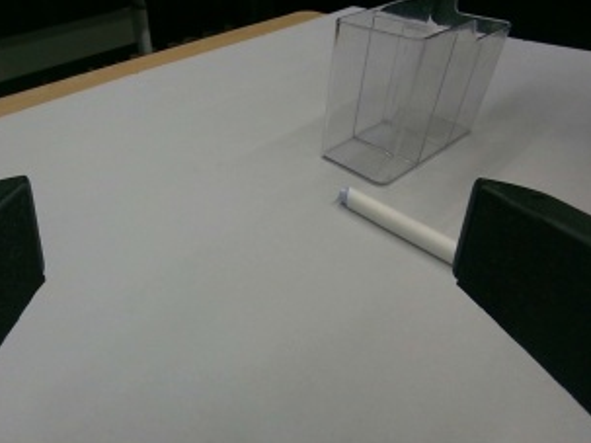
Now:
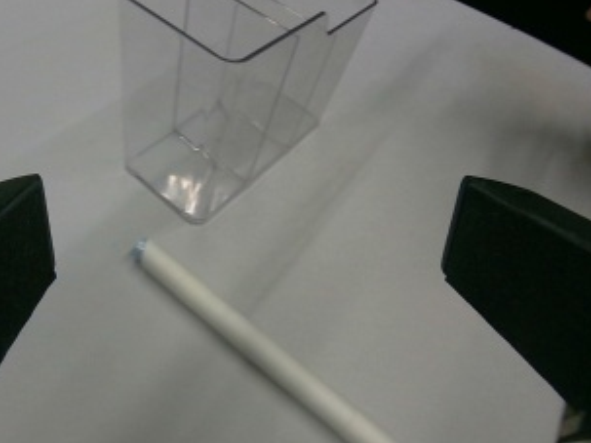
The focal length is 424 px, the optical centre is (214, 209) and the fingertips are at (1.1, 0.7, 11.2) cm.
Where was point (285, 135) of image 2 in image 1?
[442, 139]
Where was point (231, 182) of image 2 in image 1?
[405, 164]
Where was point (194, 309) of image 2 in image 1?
[391, 226]
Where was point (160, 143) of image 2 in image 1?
[346, 143]
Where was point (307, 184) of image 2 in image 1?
[465, 171]
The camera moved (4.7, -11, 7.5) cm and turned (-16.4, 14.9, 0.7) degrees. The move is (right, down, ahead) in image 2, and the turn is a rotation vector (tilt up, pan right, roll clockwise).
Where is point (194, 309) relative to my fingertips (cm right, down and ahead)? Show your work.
In image 1: (391, 226)
Lens distortion: small
Without the rotation = (391, 226) rotated by (16.4, -14.9, -0.7) degrees = (274, 103)
Parallax in y = 103 - 309 = -206 px
Pixels from centre = 103 - 209 = -106 px
Depth = (focal length * move down - pixels from centre * move ahead) / parallax = (424 * (-11) - (-106) * 7.5) / (-206) = (-4664 - (-795)) / (-206) = -3869 / (-206) = 18.8 cm
Right of the camera = (x - centre x) * depth / focal length = (194 - 214) * 18.8 / 424 = -0.9 cm
Down from the camera = (y - centre y) * depth / focal length = (309 - 209) * 18.8 / 424 = 4.4 cm
From the fingertips = (right, down, depth) - fingertips = (-0.9, 4.4, 18.8) - (1.1, 0.7, 11.2) = (-2.0, 3.7, 7.6) cm
Would the fingertips close on that exact spot? no
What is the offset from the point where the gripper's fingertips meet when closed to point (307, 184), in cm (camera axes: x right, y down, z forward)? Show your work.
In image 1: (465, 171)
Lens distortion: small
Without the rotation = (465, 171) rotated by (16.4, -14.9, -0.7) degrees = (343, 51)
Parallax in y = 51 - 184 = -133 px
Pixels from centre = 51 - 209 = -158 px
Depth = (focal length * move down - pixels from centre * move ahead) / parallax = (424 * (-11) - (-158) * 7.5) / (-133) = (-4664 - (-1185)) / (-133) = -3479 / (-133) = 26.2 cm
Right of the camera = (x - centre x) * depth / focal length = (307 - 214) * 26.2 / 424 = 5.7 cm
Down from the camera = (y - centre y) * depth / focal length = (184 - 209) * 26.2 / 424 = -1.5 cm
From the fingertips = (right, down, depth) - fingertips = (5.7, -1.5, 26.2) - (1.1, 0.7, 11.2) = (4.6, -2.2, 15.0) cm
Would the fingertips close on that exact spot? no
